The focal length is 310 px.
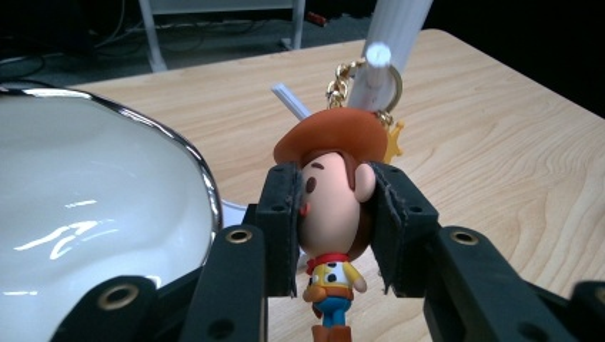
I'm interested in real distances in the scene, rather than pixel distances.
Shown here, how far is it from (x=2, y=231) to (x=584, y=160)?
19.79 inches

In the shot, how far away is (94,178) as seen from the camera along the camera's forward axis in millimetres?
171

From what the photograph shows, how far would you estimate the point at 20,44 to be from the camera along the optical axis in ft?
4.479

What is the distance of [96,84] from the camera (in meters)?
0.324

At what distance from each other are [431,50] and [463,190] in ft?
0.991

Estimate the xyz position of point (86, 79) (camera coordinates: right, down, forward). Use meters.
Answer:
(-0.976, -0.417, 1.385)

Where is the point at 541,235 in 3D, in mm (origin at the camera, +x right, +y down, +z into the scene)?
(203, 55, 261)

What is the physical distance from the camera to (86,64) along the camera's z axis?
4.791 feet

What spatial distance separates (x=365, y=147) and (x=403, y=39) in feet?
0.164

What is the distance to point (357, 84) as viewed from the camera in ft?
0.464

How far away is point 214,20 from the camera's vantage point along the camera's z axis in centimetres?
188.3

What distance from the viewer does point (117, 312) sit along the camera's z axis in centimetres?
5.2

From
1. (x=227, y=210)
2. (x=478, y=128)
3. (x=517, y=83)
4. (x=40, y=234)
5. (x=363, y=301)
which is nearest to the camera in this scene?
(x=40, y=234)

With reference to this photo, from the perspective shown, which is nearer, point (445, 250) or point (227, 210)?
point (445, 250)

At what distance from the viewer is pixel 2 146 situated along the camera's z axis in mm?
144

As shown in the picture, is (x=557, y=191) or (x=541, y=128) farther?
(x=541, y=128)

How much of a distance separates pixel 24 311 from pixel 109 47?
1.813 metres

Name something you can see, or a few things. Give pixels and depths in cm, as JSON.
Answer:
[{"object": "white bowl", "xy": [86, 214], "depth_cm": 17.4}]
